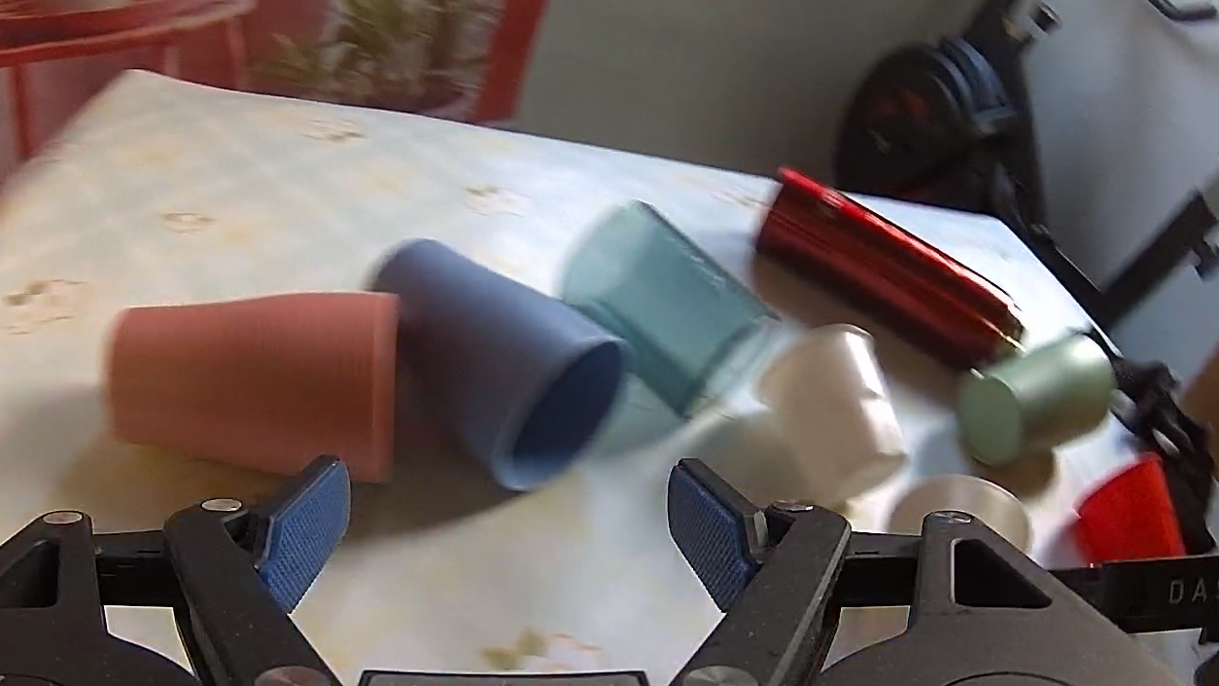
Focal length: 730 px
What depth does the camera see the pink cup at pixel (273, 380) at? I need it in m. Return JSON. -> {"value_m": 0.237}
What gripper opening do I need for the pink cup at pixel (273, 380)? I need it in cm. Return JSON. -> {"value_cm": 6.0}
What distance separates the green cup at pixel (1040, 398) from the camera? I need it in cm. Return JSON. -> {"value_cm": 33.0}
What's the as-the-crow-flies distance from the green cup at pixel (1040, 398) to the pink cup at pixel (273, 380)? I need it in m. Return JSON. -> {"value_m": 0.395}
